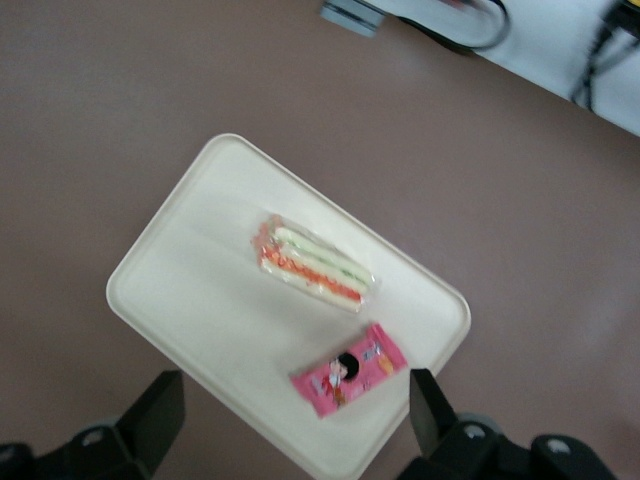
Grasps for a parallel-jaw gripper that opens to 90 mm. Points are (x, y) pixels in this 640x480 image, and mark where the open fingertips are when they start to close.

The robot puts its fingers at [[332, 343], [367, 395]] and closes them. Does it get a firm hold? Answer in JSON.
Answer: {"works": true}

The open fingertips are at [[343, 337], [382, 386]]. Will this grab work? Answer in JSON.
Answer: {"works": true}

